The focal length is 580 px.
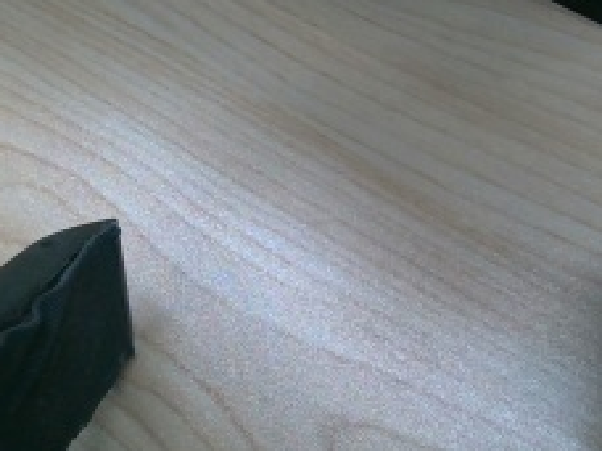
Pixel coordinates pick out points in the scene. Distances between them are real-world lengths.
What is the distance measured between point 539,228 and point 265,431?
0.196ft

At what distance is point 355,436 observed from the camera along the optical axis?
0.296 ft

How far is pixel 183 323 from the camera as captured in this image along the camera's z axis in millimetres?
101

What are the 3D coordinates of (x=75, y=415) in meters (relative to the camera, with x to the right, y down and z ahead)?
(-0.027, 0.023, 0.072)

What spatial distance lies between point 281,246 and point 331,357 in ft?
0.072

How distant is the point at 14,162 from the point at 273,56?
5.6 cm

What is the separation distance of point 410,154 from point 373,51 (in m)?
0.028

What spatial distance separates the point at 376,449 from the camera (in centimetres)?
8.9

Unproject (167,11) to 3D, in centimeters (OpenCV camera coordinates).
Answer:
(-3.0, -4.9, 13.3)

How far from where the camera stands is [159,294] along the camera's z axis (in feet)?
0.338

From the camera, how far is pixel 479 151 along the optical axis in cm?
11.1

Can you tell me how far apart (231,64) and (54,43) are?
0.133 ft

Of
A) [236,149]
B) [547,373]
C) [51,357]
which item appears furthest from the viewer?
[236,149]

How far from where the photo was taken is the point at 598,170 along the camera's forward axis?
0.107 metres

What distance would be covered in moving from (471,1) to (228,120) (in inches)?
2.47

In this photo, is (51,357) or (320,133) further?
(320,133)

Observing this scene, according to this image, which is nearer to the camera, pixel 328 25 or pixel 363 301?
pixel 363 301

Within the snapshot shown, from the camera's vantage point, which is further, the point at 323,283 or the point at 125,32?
the point at 125,32

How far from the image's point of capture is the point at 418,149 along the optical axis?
0.112 metres

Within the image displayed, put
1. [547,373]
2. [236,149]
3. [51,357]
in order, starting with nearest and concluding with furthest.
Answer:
[51,357] → [547,373] → [236,149]

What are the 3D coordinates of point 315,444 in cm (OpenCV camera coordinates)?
(0.2, 3.4, 9.0)

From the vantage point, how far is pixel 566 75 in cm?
11.7

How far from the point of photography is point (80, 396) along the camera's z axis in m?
0.073
